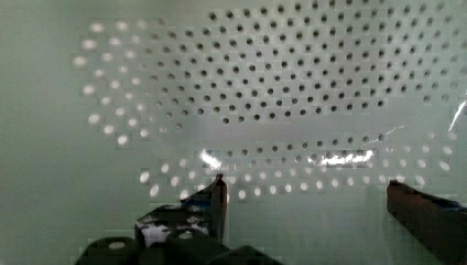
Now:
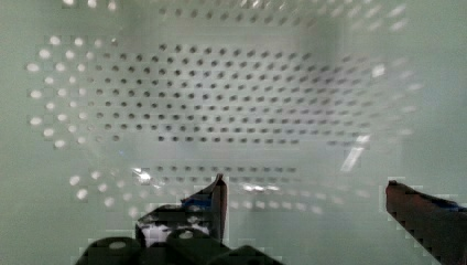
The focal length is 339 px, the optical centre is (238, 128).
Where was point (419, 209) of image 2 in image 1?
on the gripper
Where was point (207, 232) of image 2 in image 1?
on the gripper
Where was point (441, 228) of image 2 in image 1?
on the gripper
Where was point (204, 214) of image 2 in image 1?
on the gripper
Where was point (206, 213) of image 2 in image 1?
on the gripper
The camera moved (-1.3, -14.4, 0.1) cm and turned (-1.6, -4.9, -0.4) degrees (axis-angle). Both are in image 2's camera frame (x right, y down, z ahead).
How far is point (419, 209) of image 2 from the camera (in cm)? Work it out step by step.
Same point in image 1: it moves with the camera, so can't triangulate
Depth ~ 14.1 cm
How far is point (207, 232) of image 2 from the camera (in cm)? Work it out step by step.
Same point in image 1: it moves with the camera, so can't triangulate
Depth ~ 10.9 cm
